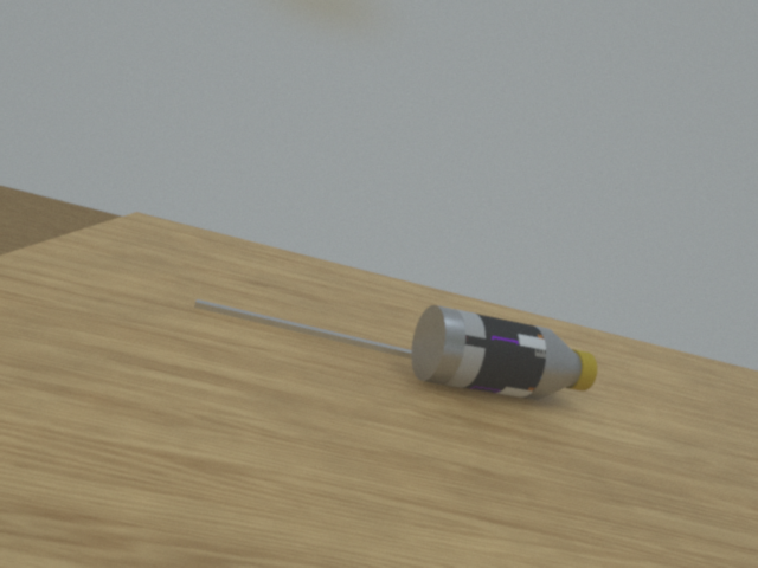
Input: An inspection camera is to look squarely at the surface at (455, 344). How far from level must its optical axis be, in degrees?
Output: 19°
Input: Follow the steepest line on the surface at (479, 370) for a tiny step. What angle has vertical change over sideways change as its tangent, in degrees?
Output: 76°
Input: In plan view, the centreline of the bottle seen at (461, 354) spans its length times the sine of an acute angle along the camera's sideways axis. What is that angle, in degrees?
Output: 70°
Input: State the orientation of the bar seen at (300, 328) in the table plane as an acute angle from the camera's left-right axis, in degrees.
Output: 5°
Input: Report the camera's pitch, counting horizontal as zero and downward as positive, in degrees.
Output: 10°
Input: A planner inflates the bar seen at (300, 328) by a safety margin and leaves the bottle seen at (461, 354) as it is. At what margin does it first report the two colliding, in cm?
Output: 2.2 centimeters
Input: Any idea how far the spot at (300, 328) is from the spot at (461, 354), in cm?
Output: 12.9 centimeters
